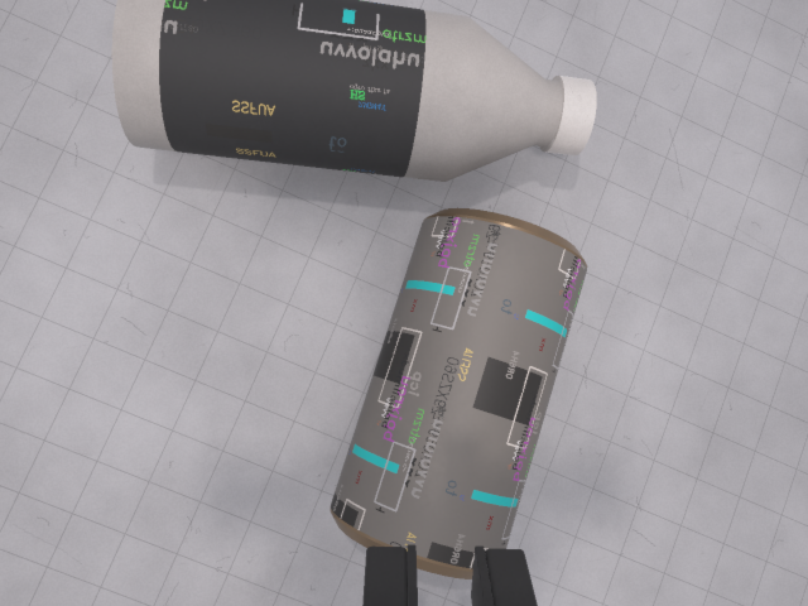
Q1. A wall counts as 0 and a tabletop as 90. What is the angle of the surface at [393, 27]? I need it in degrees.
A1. 68

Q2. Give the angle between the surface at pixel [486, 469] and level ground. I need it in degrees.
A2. 18

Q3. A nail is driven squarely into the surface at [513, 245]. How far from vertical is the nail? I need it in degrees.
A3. 8

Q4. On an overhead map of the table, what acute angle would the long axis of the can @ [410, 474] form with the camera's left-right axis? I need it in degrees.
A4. 72

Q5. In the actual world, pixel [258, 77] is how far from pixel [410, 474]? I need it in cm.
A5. 14

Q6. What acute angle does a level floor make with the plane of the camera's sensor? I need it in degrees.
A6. 9

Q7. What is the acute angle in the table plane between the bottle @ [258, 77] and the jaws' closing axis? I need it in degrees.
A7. 3

